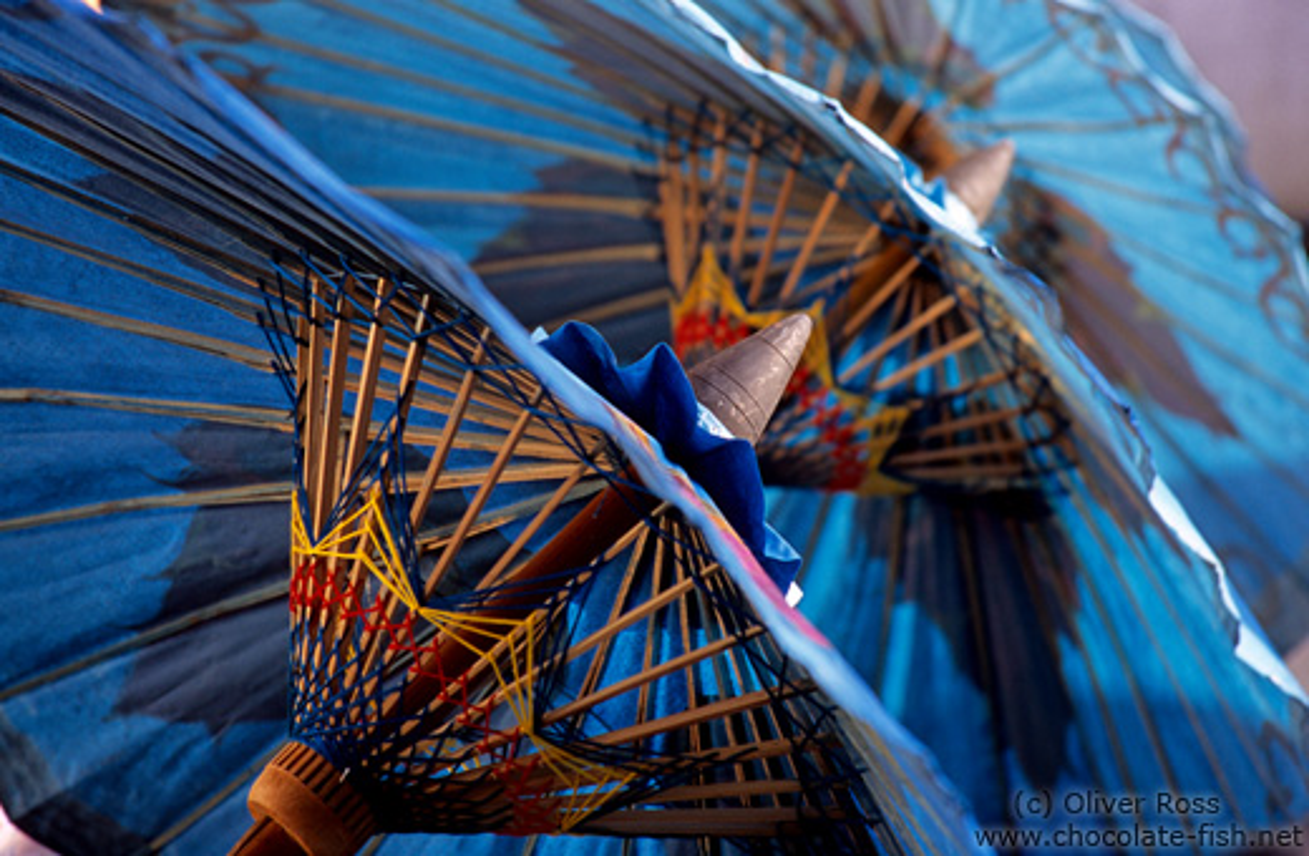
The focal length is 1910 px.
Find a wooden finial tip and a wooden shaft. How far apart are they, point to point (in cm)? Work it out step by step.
Wooden finial tip: pixel (751, 376), depth ~ 74.0 cm
Wooden shaft: pixel (539, 565), depth ~ 71.5 cm
Offset in the image plane ~ 10.7 cm
Depth offset = 74.0 - 71.5 = 2.5 cm
Distance = sqrt(offset in the image plane**2 + depth offset**2) = sqrt(10.7**2 + 2.5**2) = 11.0 cm
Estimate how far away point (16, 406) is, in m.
0.79
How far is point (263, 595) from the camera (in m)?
0.86
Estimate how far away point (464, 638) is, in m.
0.71
